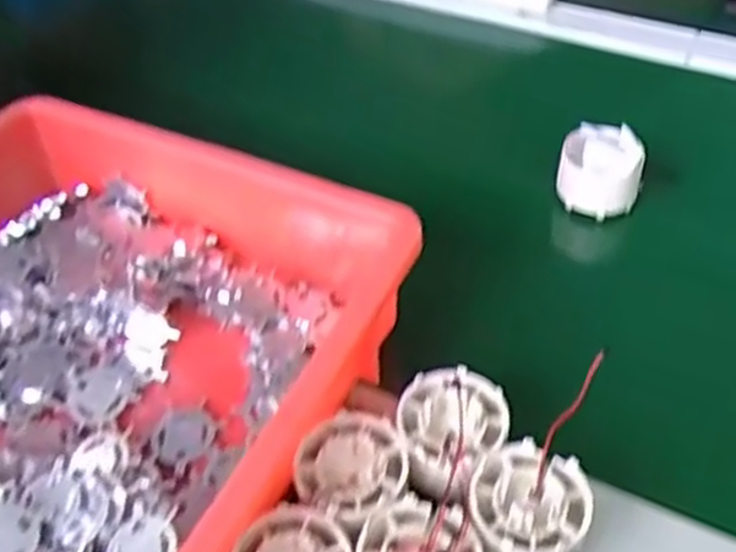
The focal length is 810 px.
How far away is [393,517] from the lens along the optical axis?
0.351 metres

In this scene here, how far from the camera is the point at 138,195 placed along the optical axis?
0.514 m

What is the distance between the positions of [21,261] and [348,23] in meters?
0.505

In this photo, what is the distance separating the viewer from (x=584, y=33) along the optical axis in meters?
0.703

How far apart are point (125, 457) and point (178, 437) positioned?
33mm

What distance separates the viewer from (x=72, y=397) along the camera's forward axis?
44.0cm

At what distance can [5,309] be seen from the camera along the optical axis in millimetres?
470

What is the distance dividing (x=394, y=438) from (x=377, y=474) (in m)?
0.021

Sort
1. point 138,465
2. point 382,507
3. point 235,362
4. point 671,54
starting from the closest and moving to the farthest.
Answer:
point 382,507 < point 138,465 < point 235,362 < point 671,54

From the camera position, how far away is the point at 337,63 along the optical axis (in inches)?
35.90

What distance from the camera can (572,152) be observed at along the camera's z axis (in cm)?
52.5

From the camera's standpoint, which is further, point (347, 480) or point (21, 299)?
point (21, 299)

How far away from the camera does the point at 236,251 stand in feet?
1.648

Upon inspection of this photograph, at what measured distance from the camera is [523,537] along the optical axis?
0.339 meters

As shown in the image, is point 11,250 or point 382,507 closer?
point 382,507

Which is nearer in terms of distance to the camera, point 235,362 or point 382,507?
point 382,507

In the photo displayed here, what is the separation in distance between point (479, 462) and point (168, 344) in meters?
0.194

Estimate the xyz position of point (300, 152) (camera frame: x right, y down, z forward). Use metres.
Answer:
(-0.082, -0.151, 0.987)

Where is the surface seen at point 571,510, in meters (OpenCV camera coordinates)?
(0.088, 0.101, 0.347)

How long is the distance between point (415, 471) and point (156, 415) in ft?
0.488

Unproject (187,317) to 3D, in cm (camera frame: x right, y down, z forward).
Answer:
(-10.3, 2.4, 46.6)

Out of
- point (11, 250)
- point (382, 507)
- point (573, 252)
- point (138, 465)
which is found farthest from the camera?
point (573, 252)

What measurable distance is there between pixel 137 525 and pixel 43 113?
280mm
